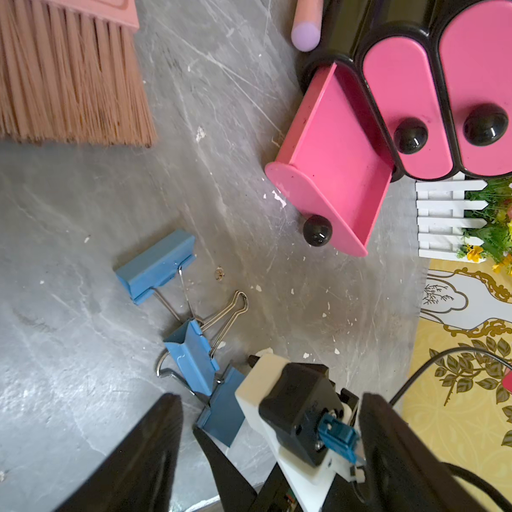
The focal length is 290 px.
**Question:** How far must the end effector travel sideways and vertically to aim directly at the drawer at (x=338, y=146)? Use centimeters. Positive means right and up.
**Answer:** 8.3, 3.7

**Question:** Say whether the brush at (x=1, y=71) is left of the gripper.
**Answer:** yes

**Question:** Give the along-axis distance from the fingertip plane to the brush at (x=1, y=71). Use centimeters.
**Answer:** 8.5

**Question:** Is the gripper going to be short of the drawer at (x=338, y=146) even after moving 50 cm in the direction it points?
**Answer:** no

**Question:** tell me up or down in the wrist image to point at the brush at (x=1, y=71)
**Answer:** up

